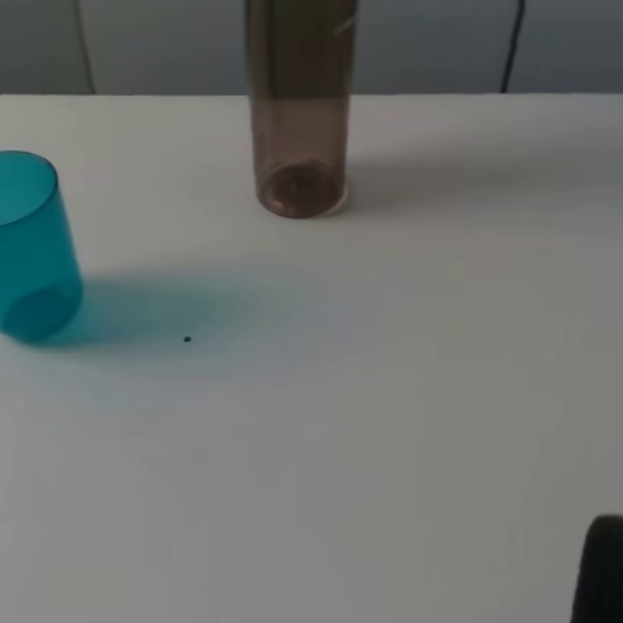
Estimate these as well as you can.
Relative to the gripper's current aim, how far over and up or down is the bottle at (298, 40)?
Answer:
Slide 5.3 cm right and 4.1 cm up.
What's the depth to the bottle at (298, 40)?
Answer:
It's 48.3 cm away.
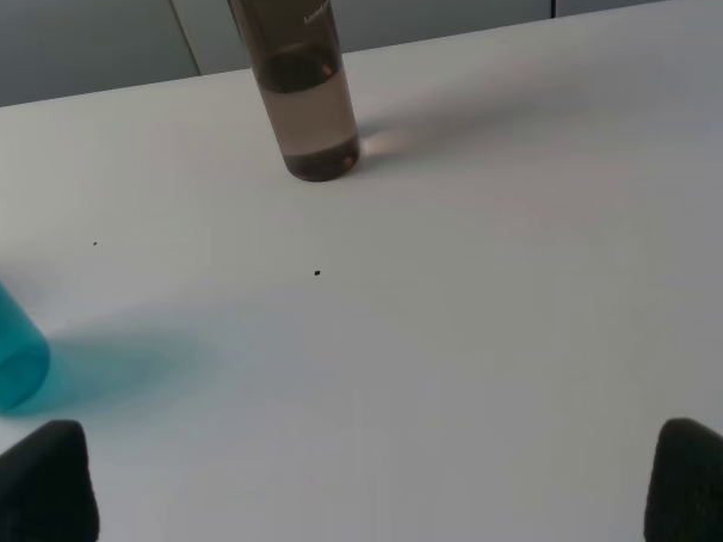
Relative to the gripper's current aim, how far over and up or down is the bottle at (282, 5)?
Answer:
Slide 3.0 cm left and 4.2 cm up.
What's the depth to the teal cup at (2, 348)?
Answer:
It's 44.3 cm away.
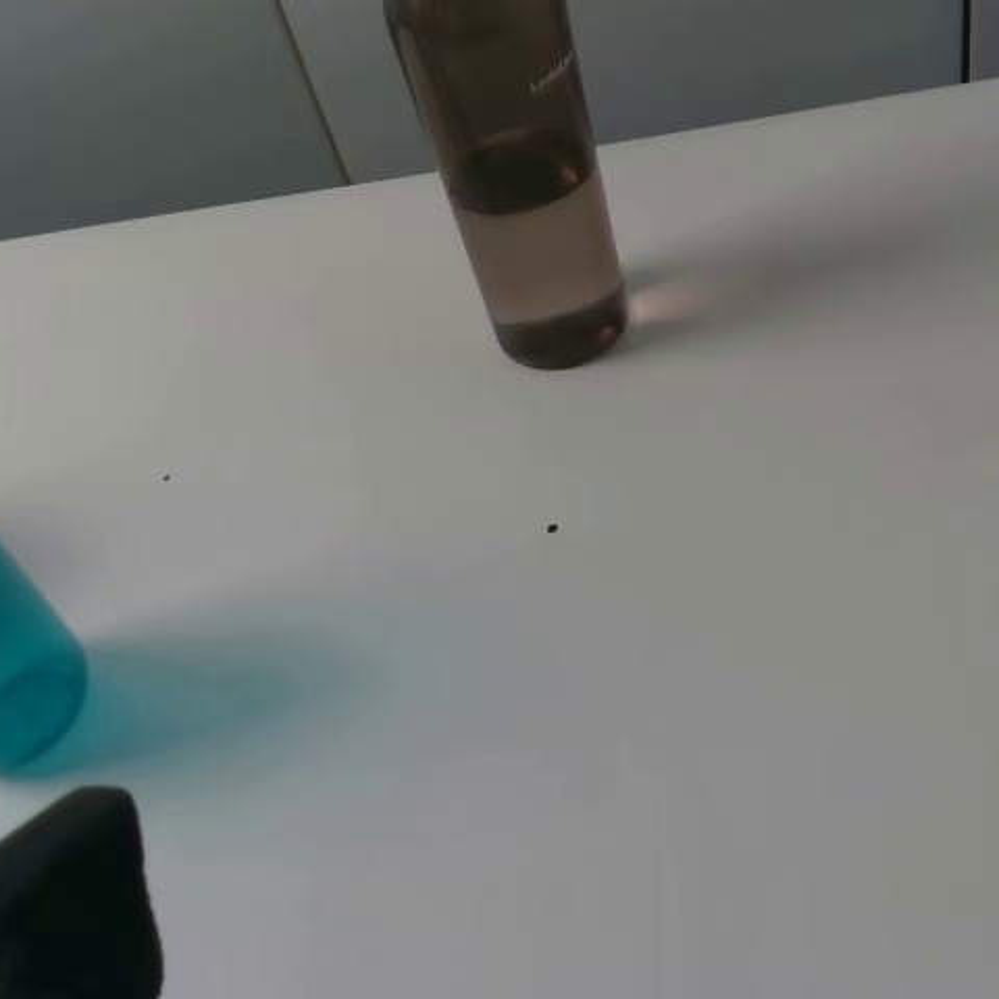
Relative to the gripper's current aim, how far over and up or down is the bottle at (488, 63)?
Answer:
Slide 2.7 cm left and 4.2 cm up.
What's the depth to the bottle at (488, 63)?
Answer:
It's 46.9 cm away.
